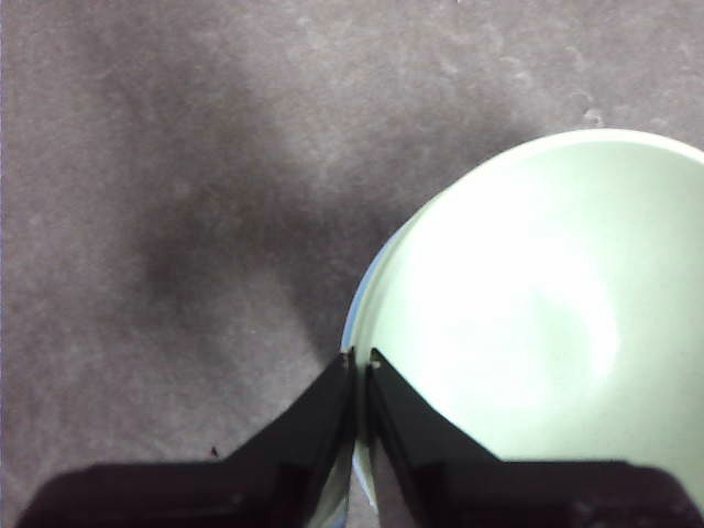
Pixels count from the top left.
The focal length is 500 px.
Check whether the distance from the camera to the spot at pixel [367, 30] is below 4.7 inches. no
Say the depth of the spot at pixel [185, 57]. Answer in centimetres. 22.5
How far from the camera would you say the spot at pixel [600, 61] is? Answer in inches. 10.3
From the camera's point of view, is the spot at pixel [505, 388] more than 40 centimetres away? no
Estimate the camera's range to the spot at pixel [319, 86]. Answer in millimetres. 234
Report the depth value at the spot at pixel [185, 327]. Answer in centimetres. 20.4
